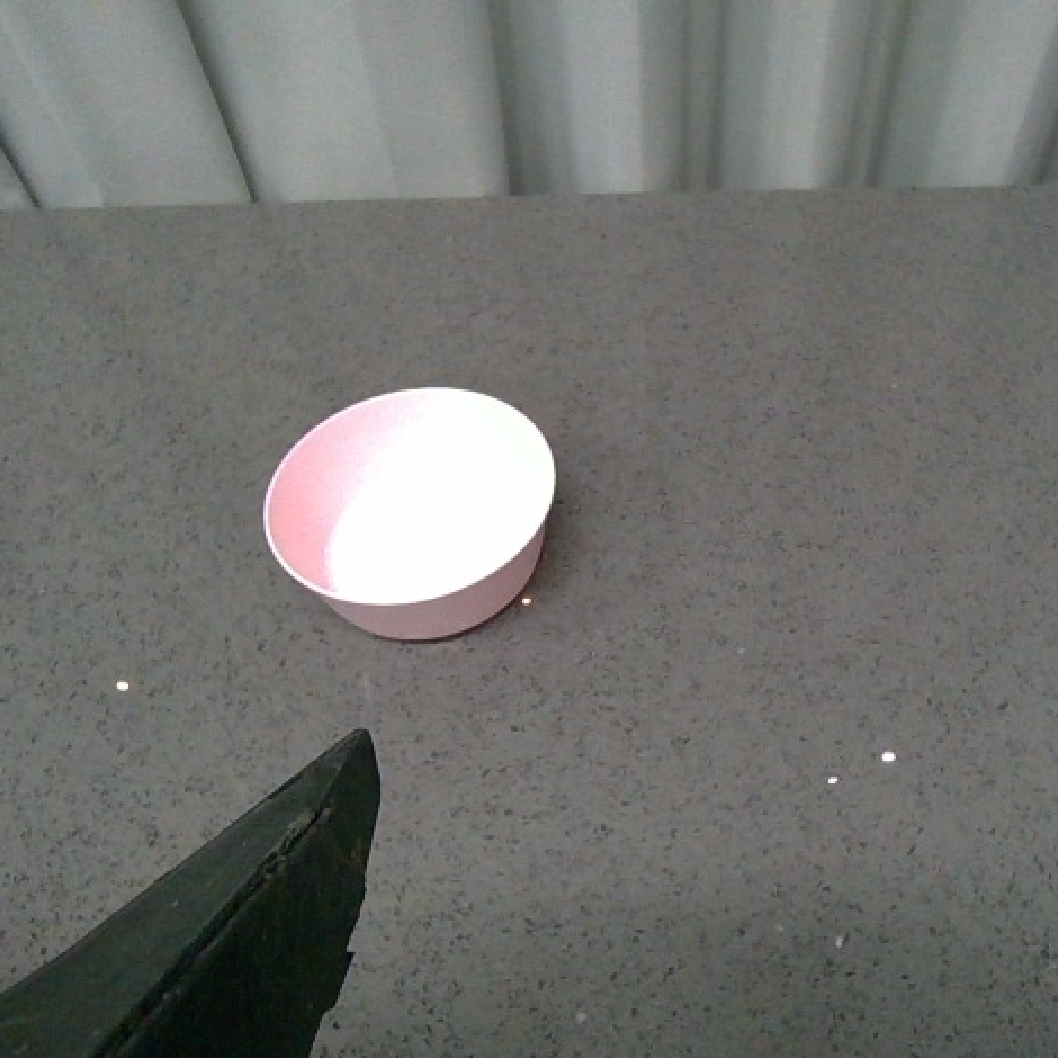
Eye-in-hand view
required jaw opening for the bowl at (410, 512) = 119 mm
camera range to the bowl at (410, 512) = 426 mm
